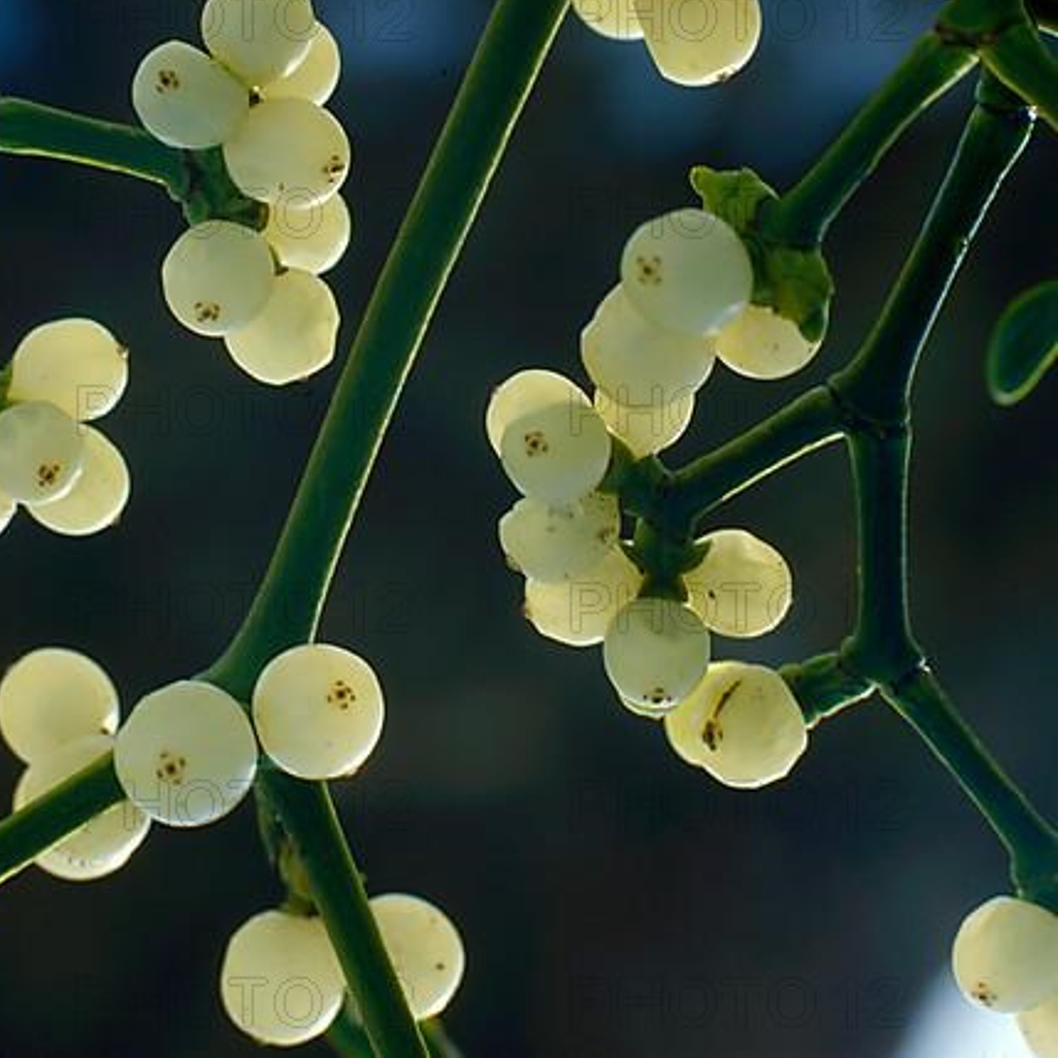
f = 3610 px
Q: How wide is the cluster of white berries at pixel [585, 516] where the fingers would close on it (mm)? Roughly is fine.
A: 16
